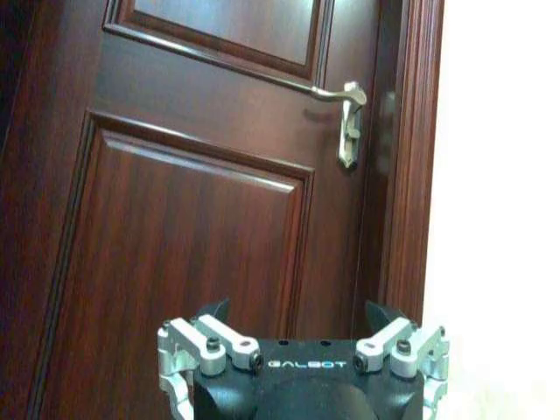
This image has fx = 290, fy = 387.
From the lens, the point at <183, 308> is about 53.8 cm away.
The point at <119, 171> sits 53.7 cm from the camera.
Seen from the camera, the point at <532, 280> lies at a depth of 55.8 cm.
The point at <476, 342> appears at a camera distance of 52.5 cm.
